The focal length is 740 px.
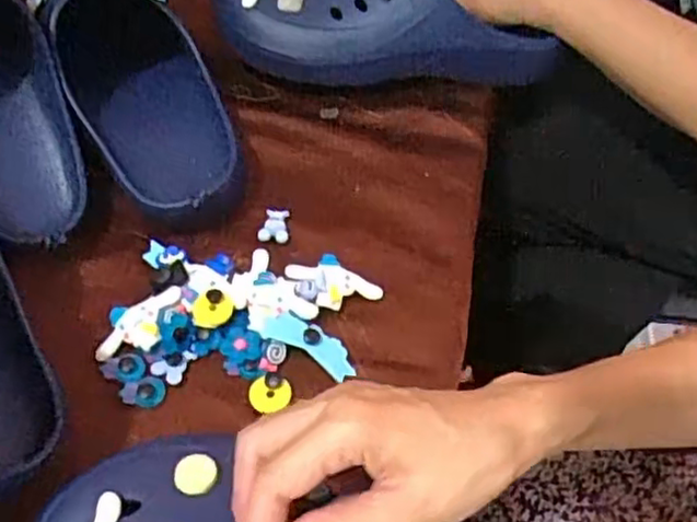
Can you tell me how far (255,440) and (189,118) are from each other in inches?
10.83

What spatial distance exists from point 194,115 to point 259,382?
0.649 feet

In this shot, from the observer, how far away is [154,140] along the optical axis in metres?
0.508

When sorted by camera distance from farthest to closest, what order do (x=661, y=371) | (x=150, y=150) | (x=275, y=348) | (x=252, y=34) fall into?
(x=252, y=34), (x=150, y=150), (x=275, y=348), (x=661, y=371)

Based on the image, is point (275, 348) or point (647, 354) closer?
point (647, 354)

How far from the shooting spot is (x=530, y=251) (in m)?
0.761

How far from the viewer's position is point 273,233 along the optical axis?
20.01 inches

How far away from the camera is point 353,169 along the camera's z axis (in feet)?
1.795

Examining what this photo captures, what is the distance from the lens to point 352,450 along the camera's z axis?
0.966ft

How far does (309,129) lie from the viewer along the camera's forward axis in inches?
22.58

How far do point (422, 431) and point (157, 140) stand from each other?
306mm

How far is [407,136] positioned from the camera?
57.0cm

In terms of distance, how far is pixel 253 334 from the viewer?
45.9 centimetres

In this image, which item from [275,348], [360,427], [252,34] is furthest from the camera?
[252,34]

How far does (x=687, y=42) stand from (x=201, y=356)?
1.351 feet

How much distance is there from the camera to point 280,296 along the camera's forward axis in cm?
46.8

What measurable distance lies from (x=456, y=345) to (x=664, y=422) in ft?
0.477

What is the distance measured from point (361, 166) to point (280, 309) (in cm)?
14.2

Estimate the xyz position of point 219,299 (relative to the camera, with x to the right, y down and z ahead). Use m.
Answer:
(-0.082, 0.024, 0.466)

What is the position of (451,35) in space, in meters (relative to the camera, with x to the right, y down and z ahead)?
(0.079, -0.172, 0.565)

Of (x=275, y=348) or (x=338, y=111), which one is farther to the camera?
(x=338, y=111)

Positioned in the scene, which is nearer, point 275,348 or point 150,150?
point 275,348

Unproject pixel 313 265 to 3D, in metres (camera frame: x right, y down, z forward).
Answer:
(-0.024, 0.003, 0.506)
